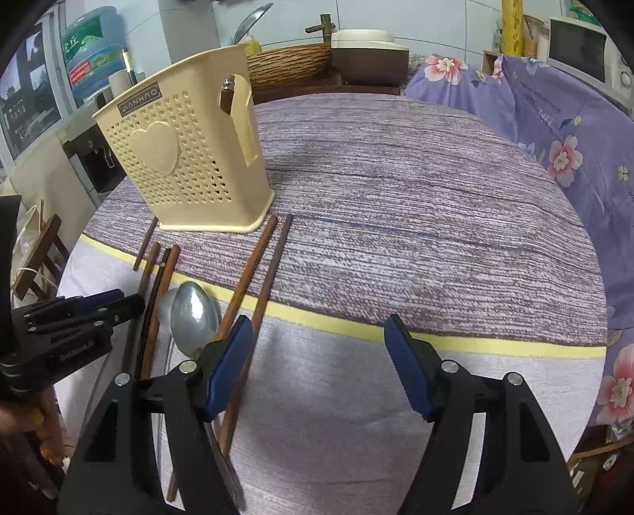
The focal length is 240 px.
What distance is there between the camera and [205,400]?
0.061 meters

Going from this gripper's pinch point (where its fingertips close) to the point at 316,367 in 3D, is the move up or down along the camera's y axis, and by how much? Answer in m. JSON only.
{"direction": "down", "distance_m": 0.029}

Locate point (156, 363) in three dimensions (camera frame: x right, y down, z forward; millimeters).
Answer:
(-118, 78, 137)

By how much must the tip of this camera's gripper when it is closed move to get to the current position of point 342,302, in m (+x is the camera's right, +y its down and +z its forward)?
(0.015, -0.006, 0.029)

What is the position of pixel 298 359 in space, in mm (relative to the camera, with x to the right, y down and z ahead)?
(-11, 62, 136)

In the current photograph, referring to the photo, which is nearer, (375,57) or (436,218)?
(436,218)

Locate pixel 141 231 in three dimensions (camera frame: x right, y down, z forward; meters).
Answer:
(-0.216, -0.030, 0.240)

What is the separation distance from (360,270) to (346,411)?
0.318ft

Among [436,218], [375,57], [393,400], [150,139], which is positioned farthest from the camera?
[375,57]

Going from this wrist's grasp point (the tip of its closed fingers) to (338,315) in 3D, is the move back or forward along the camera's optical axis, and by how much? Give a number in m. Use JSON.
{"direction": "forward", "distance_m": 0.023}

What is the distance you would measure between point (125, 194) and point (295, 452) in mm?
445

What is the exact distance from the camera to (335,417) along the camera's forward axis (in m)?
0.111

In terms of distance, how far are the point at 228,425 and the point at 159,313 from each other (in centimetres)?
10.3

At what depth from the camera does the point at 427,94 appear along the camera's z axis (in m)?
0.535

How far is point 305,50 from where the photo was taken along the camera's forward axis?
0.558 m

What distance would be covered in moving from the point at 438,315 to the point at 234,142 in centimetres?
18.4

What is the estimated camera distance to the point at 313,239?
0.197m

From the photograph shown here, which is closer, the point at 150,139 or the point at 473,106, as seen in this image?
the point at 150,139

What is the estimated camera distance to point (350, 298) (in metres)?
0.159

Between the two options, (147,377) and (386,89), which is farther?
(386,89)

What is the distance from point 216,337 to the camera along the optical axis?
0.145 metres

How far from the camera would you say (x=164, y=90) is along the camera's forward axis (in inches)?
4.21

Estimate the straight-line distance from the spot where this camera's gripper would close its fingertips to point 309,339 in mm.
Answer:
22

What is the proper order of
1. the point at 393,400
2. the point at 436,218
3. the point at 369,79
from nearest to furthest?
the point at 393,400, the point at 436,218, the point at 369,79

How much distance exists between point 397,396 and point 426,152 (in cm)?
28.1

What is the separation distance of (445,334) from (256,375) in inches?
4.69

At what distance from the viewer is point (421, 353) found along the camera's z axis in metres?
0.082
